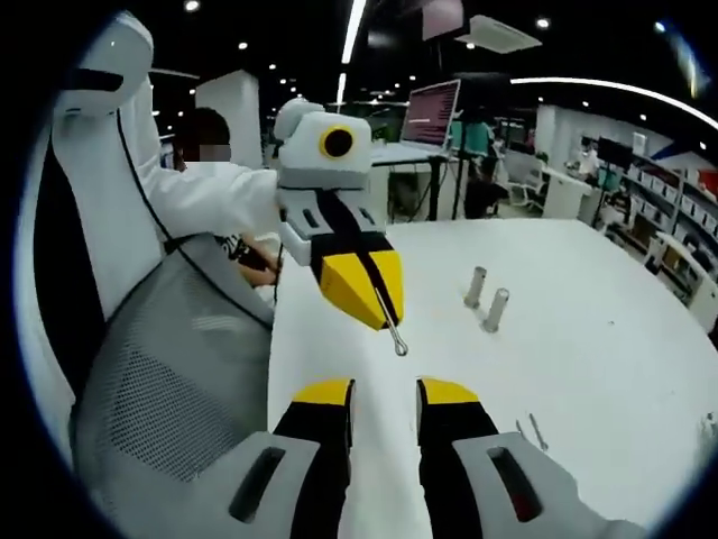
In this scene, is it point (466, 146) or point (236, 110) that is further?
point (236, 110)

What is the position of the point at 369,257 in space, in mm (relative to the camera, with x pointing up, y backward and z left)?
(11, -148, 3)

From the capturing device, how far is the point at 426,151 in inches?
25.94

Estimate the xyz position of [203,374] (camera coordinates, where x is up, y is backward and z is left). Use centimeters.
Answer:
(-11.2, -20.2, 19.2)

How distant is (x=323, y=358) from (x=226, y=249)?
0.616 m

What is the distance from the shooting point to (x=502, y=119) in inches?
160.57

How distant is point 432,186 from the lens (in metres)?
0.837

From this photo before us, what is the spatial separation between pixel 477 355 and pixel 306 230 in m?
0.254

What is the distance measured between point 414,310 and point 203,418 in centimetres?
31.6

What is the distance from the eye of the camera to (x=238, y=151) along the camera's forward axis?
135.37 inches

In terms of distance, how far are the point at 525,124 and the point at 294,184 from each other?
20.469 ft

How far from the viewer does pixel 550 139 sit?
3.630 meters

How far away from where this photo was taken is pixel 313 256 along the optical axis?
0.466 ft

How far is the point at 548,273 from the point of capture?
424 millimetres

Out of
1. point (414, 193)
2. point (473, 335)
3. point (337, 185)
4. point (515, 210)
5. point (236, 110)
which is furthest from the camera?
point (236, 110)

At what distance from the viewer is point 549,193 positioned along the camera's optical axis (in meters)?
2.545

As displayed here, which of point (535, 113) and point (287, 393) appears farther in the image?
point (535, 113)

